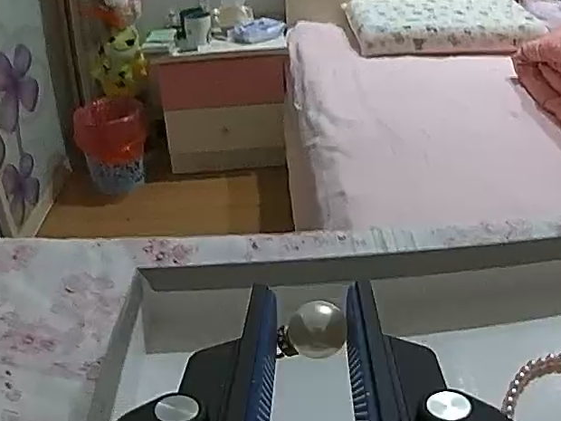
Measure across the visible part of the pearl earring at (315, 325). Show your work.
Real size ~ 1.4 cm
Endpoints: (312, 359), (318, 299)
Size in the image = sqrt((318 - 312)**2 + (359 - 299)**2) = 60 px
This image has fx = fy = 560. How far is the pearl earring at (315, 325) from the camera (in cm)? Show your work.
Depth = focal length * real size / size in the image = 560 * 1.4 / 60 = 13.1 cm
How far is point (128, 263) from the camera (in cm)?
31.7
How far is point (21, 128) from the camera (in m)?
1.63
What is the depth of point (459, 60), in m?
1.66
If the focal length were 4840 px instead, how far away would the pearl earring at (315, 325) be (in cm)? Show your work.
Depth = focal length * real size / size in the image = 4840 * 1.4 / 60 = 112.9 cm
